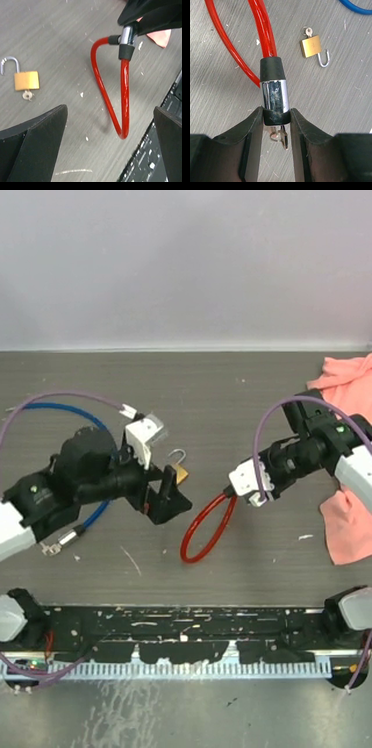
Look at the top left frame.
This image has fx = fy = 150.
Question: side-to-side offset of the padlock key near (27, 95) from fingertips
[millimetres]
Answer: Around 186 mm left.

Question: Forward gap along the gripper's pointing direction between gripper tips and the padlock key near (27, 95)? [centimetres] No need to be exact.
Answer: The padlock key near (27, 95): 12 cm.

